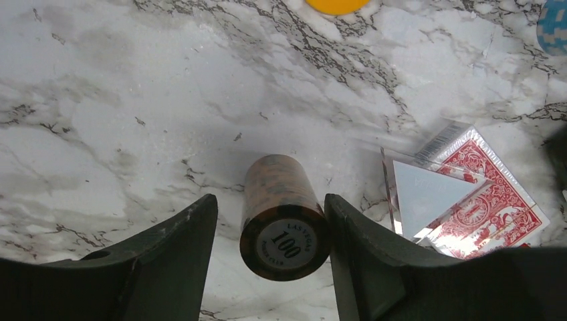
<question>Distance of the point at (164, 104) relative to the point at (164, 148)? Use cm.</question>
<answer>Looks like 2.6 cm.</answer>
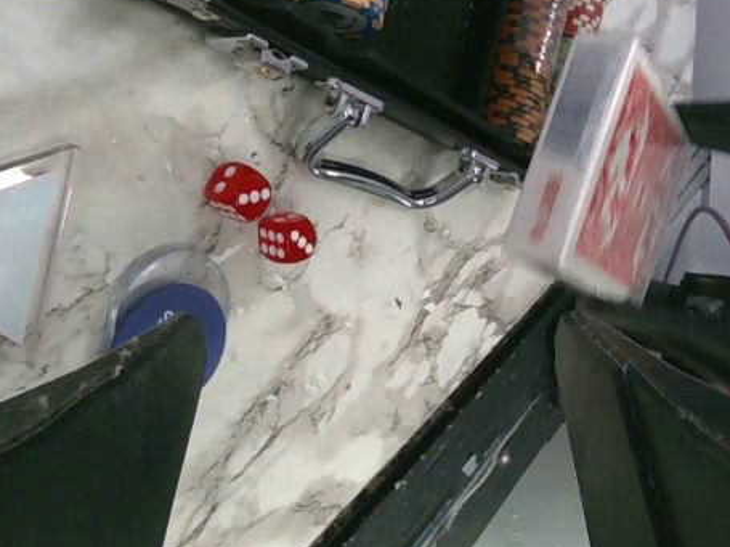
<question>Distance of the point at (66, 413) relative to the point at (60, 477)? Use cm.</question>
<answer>Looks like 0.8 cm.</answer>
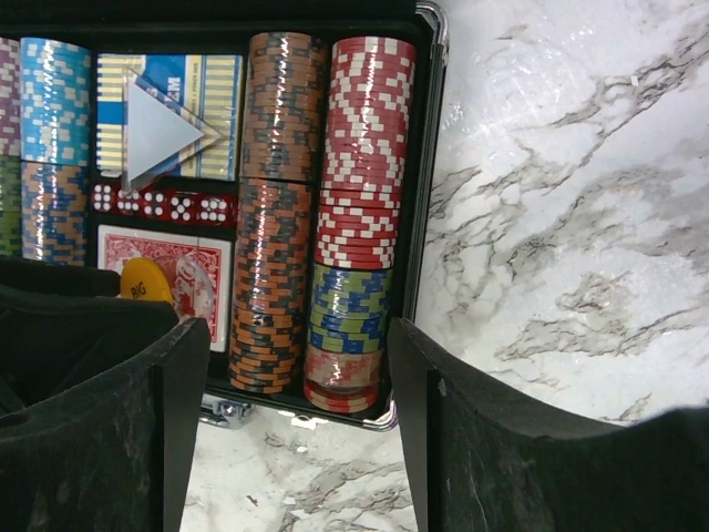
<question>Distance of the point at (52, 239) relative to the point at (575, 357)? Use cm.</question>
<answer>Looks like 29.7 cm.</answer>
